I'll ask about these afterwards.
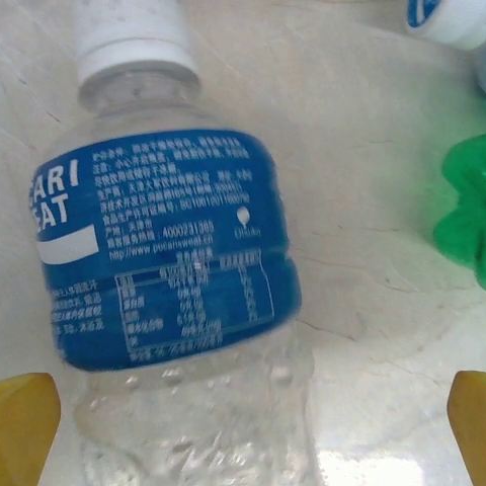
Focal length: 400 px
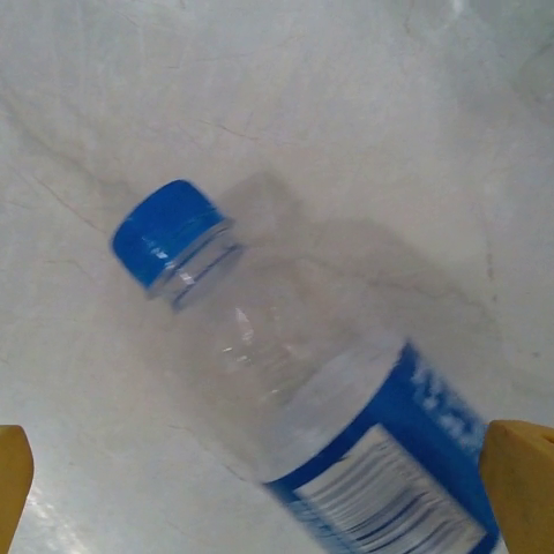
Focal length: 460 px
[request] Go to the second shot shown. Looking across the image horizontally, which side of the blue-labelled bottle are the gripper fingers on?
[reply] left
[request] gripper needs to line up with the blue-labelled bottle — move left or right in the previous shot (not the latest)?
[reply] left
